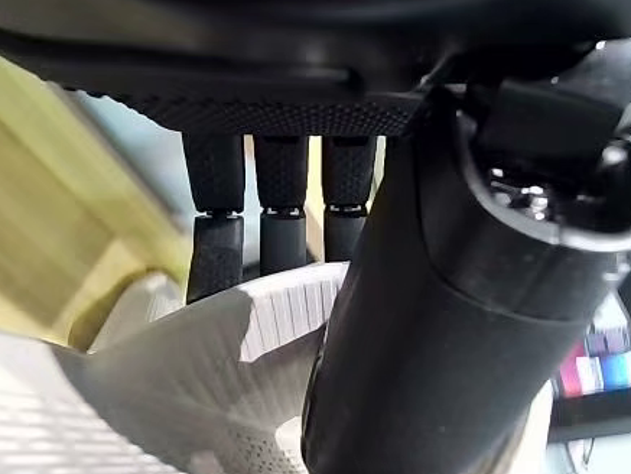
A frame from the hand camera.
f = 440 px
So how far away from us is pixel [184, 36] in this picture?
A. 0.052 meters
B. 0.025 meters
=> A
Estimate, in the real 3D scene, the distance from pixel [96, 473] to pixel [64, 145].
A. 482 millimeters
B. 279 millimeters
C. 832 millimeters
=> A
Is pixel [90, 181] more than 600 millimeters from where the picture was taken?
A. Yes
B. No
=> B
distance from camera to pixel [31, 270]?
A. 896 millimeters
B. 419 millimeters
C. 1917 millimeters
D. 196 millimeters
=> B
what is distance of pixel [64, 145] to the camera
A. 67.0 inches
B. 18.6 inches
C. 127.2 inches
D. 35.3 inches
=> B
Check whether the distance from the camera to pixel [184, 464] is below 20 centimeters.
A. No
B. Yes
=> B
